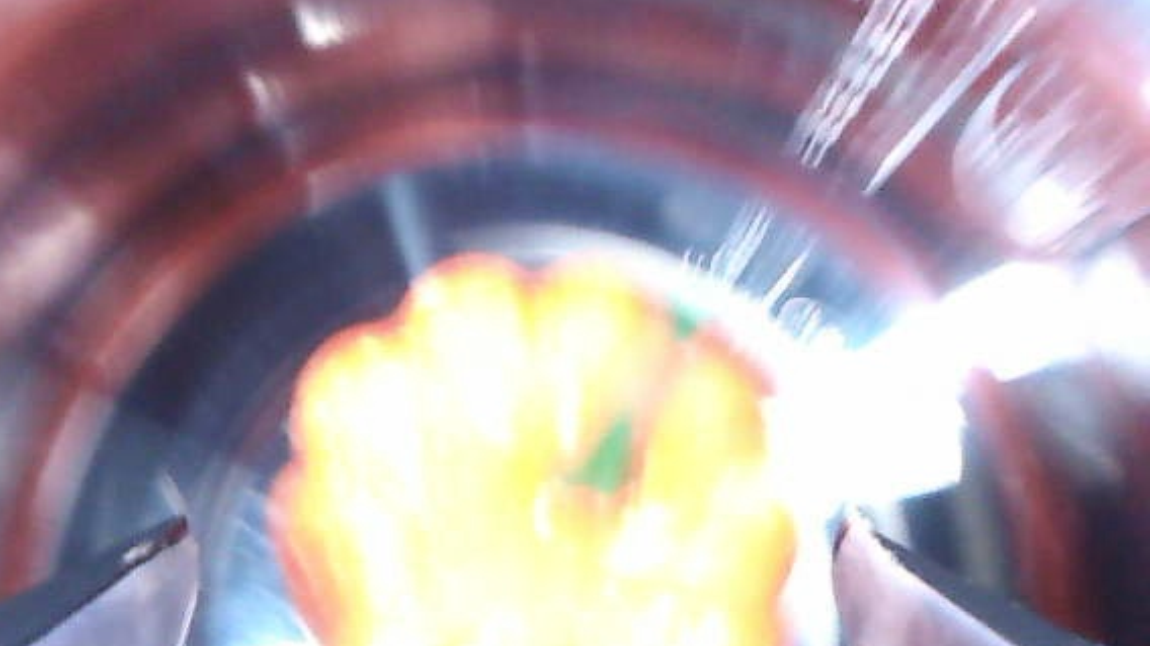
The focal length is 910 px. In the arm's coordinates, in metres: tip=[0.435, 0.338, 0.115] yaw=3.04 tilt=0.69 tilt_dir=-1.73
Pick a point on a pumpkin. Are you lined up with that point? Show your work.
Pumpkin: pixel (533, 561)
Spot straight below the gripper: (517, 542)
Offset right in the image ≈ 0.002 m
Offset up in the image ≈ -0.005 m
Image right, in the arm's axes = (cos(yaw), sin(yaw)) = (cos(3.04), sin(3.04)) = (-0.995, 0.101)
Image up, in the arm's axes = (-sin(yaw), cos(yaw)) = (-0.101, -0.995)
Move = offset right · image right + offset up · image up = 0.002 · (-0.995, 0.101) + (-0.005) · (-0.101, -0.995) = (-0.001, 0.005) m
Goal = tip + move = (0.435, 0.338) + (-0.001, 0.005) = (0.434, 0.343) m
Length of the move = √((-0.001)² + 0.005²) = 0.005 m
Lined up (within 0.02 m)? 0.005 < 0.02, so yes
